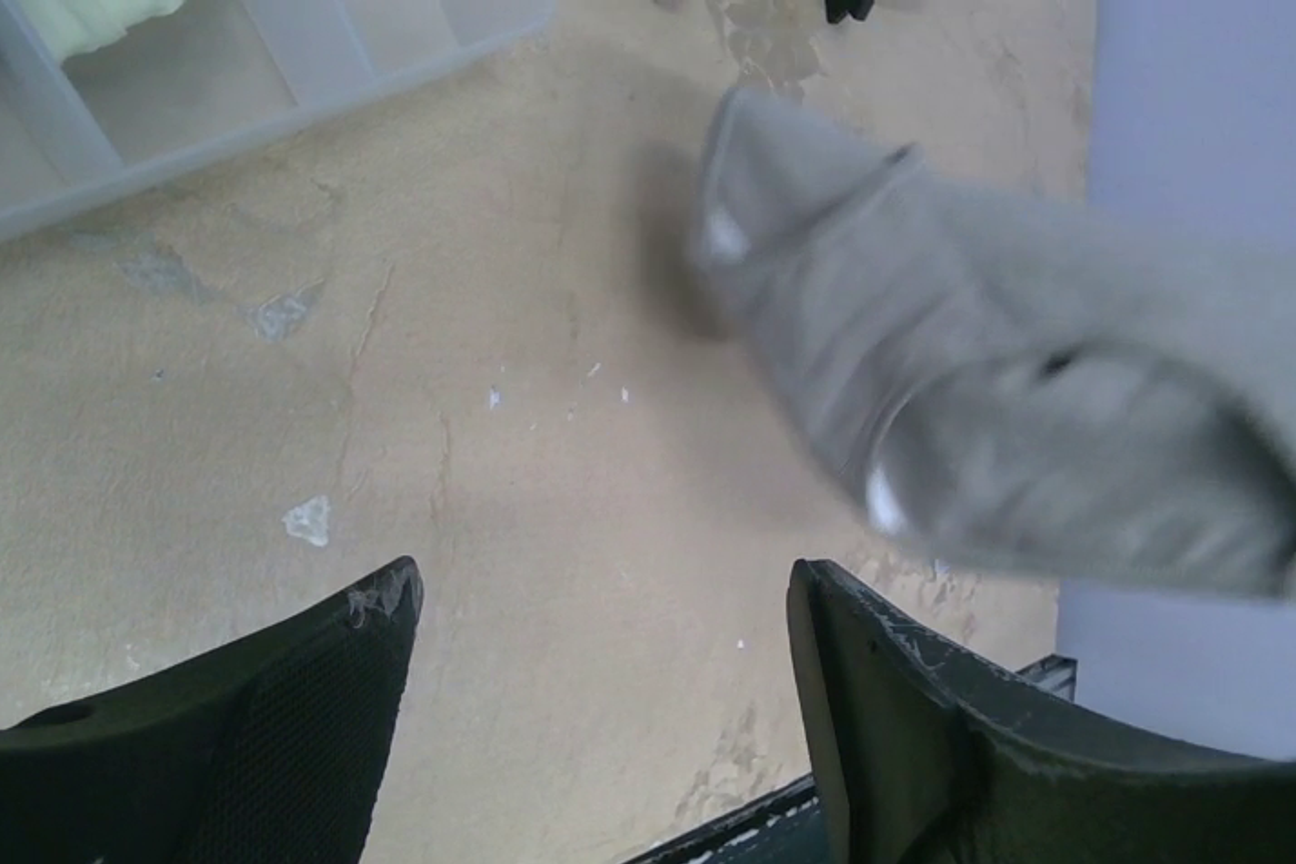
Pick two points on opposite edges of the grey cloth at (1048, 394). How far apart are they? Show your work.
True span ~ 13.3 cm
Edges: (998, 568), (1100, 216)
Span in the image = sqrt((1100 - 998)**2 + (568 - 216)**2) = 366 px
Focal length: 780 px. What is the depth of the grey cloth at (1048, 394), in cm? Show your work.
Depth = focal length * true span / span in the image = 780 * 13.3 / 366 = 28.3 cm
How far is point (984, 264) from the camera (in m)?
0.270
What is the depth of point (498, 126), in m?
0.308
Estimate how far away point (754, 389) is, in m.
0.432
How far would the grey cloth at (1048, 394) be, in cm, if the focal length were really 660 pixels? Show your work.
Depth = focal length * true span / span in the image = 660 * 13.3 / 366 = 24.0 cm
